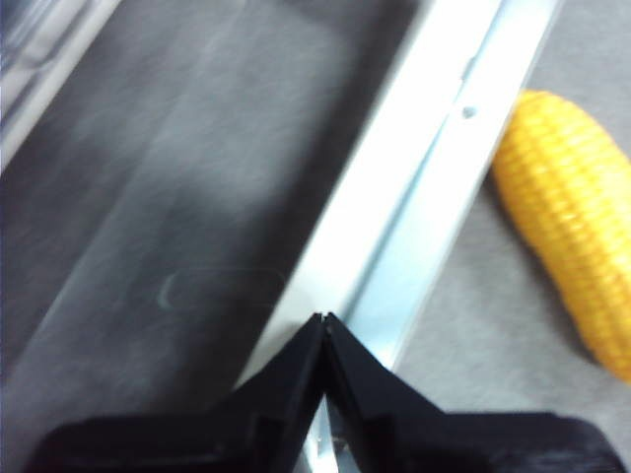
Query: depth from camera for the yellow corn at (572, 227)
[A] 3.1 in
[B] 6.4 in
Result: B
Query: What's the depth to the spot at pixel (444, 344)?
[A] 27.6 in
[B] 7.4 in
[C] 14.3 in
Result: B
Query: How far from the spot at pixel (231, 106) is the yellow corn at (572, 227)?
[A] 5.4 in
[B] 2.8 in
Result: A
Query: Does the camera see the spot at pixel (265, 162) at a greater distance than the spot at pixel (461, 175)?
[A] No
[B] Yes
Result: B
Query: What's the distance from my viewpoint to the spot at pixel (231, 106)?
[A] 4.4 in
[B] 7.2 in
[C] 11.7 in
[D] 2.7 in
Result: B
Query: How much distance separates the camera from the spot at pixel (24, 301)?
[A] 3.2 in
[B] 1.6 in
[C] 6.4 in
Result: C
